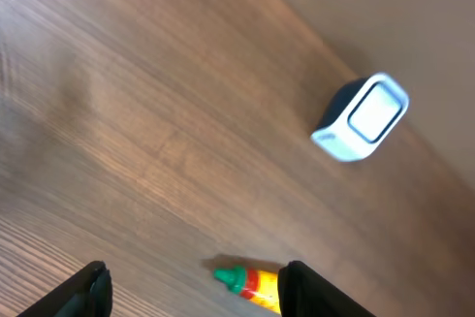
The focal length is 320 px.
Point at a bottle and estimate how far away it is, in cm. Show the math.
Pixel: (253, 283)
Opposite edges: (244, 298), (257, 271)
Size in pixels = sqrt((257 - 244)^2 + (298 - 271)^2) = 30 px
Real size ≈ 4.3 cm
Depth = focal length * real size / size in pixels = 320 * 4.3 / 30 = 45.9 cm
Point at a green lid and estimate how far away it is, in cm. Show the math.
Pixel: (232, 276)
Opposite edges: (219, 280), (245, 280)
Size in pixels = 245 - 219 = 26 px
Real size ≈ 3.8 cm
Depth = focal length * real size / size in pixels = 320 * 3.8 / 26 = 46.8 cm
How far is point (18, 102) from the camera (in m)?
0.395
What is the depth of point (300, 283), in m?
0.084
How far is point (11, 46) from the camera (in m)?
0.393
